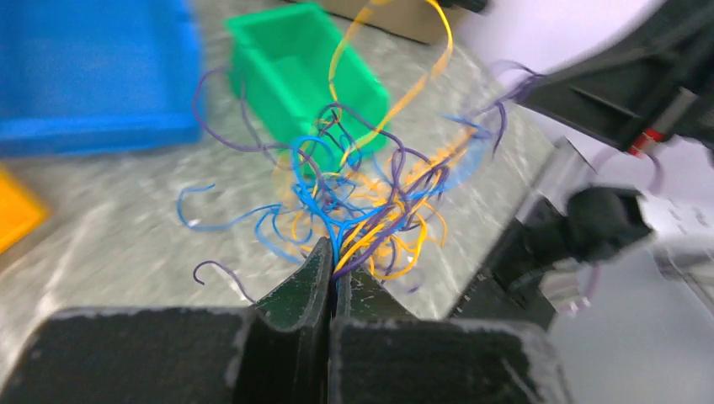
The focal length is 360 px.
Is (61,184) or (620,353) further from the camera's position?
(620,353)

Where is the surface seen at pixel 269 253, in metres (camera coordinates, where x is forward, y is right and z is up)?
(0.363, -0.086, -0.049)

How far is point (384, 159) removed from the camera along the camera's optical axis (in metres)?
0.476

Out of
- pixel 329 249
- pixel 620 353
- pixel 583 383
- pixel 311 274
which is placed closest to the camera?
pixel 311 274

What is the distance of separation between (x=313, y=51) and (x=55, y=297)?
0.355 metres

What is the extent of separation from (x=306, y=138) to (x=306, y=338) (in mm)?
314

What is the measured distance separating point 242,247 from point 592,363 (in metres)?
0.500

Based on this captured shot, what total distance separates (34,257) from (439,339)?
357 millimetres

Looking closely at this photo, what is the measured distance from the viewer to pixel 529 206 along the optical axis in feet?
1.871

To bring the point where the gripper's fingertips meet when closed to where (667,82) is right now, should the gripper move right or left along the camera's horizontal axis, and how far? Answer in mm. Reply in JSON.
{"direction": "right", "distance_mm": 209}

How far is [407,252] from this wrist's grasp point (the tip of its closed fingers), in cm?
29.8

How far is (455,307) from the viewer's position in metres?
0.439

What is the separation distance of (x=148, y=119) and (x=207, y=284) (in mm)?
151

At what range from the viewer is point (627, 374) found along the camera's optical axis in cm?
52.7

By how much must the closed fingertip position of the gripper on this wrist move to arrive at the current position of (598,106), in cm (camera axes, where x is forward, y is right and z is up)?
(10.5, 17.7, 8.7)

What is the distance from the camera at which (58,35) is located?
34.8 cm

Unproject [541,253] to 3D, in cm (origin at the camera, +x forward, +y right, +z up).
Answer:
(49.7, 25.5, -6.8)

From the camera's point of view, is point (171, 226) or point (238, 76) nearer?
point (171, 226)

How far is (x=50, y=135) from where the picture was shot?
269 millimetres

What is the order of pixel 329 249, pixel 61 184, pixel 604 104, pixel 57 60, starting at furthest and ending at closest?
pixel 57 60, pixel 61 184, pixel 604 104, pixel 329 249

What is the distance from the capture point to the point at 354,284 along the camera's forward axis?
0.096 metres

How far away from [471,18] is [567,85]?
533mm

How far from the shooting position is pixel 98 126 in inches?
11.17

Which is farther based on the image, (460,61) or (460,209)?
(460,61)

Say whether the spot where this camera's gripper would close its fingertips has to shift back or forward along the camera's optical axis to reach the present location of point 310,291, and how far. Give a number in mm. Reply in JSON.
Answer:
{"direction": "back", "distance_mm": 59}

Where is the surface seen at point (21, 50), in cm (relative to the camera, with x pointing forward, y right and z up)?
(32.7, -30.4, 13.9)

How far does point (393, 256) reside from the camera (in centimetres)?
42.5
